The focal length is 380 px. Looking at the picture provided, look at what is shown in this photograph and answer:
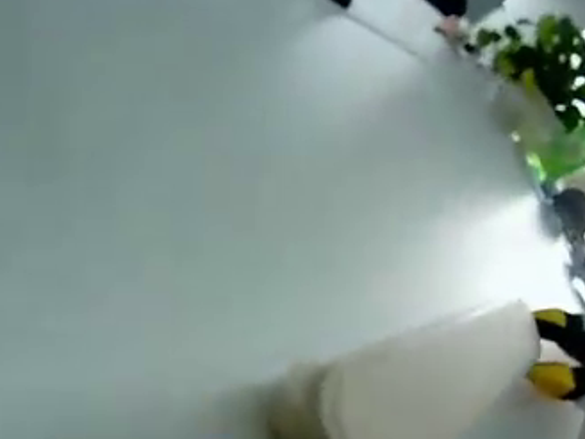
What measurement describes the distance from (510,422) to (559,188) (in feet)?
2.699

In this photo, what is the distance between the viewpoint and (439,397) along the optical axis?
0.410ft

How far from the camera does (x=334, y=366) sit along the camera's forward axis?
0.340 ft

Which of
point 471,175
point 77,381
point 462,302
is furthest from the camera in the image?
point 471,175

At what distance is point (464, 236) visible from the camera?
29.5 centimetres

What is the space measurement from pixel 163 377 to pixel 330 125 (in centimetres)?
18.7

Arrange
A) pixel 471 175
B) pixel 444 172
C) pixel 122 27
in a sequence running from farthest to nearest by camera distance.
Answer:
1. pixel 471 175
2. pixel 444 172
3. pixel 122 27

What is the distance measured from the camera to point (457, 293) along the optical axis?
0.790ft

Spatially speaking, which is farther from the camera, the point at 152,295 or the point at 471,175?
the point at 471,175

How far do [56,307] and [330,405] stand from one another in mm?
89

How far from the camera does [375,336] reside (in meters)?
0.171

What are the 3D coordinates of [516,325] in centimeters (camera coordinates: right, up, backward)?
(15.2, -6.8, -21.5)

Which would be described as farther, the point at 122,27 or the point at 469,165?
the point at 469,165

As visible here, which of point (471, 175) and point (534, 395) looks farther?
point (471, 175)

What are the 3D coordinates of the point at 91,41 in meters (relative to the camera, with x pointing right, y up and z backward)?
(-0.104, 0.095, -0.155)

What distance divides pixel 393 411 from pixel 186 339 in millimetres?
73

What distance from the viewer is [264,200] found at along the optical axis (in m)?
0.171

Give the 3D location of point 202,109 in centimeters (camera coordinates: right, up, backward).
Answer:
(-4.5, 5.5, -17.7)

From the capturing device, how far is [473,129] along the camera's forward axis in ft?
1.702

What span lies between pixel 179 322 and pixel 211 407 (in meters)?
0.030

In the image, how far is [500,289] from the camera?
298 mm

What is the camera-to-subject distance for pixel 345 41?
347 mm

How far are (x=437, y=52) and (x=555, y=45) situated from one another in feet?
1.276
